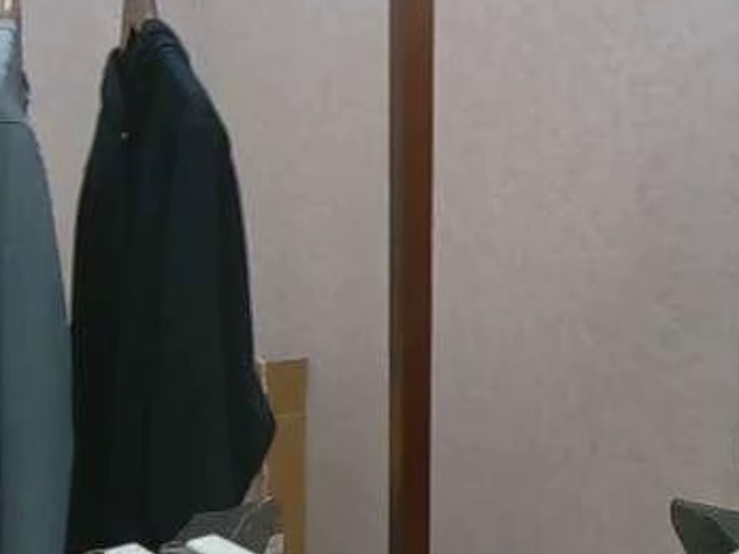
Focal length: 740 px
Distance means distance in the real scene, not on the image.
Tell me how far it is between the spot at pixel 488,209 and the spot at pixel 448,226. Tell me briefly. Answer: Roughly 0.11 meters in a straight line.
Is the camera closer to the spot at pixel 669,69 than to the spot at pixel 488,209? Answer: Yes.
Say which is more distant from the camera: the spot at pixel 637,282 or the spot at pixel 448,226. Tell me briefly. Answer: The spot at pixel 448,226 is further.
